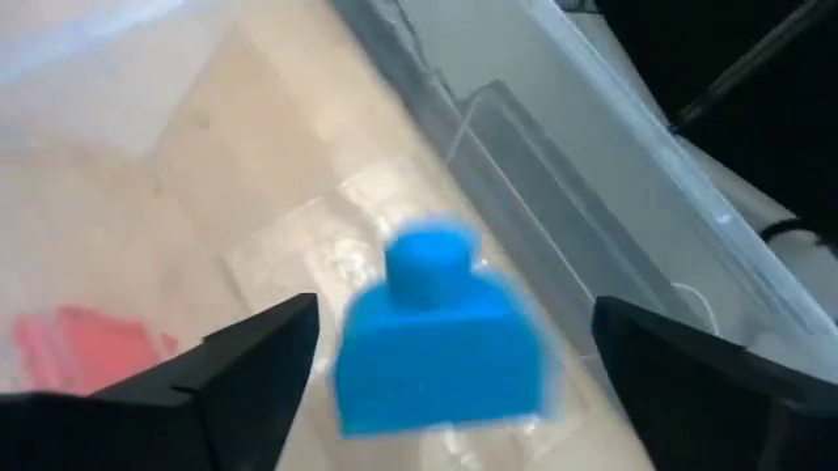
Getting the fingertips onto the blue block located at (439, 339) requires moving 0.6 cm to the left, 0.8 cm down and 0.3 cm back.
